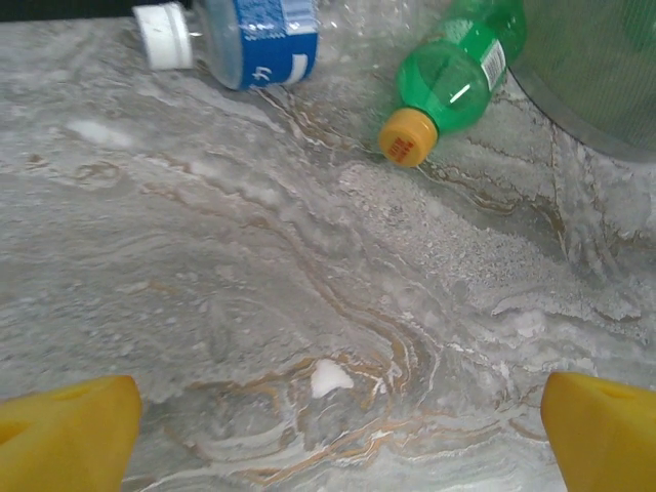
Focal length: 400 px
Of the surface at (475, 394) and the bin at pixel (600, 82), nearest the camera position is the surface at (475, 394).
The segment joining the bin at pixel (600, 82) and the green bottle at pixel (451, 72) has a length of 13.2 centimeters.
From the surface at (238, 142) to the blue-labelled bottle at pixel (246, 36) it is 5.9 centimeters.
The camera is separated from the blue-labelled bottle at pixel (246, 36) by 20.2 centimeters.
